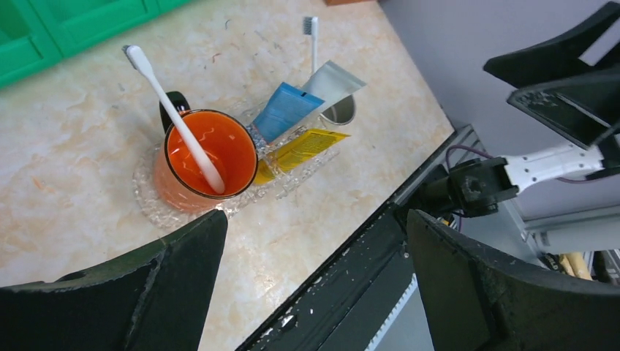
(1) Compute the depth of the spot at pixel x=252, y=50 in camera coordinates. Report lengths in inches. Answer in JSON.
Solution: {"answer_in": 18.6}
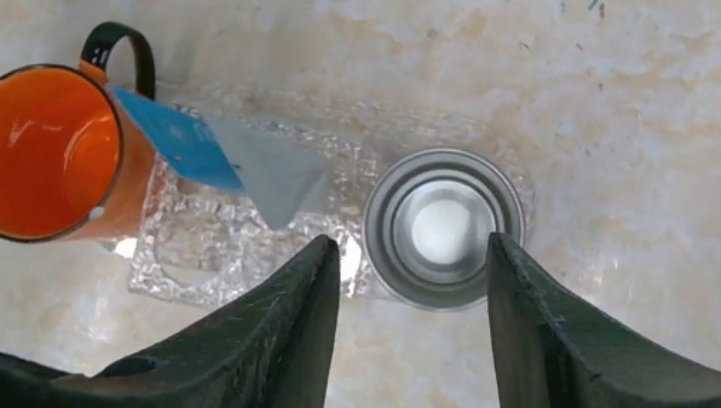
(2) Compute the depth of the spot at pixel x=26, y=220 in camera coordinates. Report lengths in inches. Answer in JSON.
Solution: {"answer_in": 13.2}
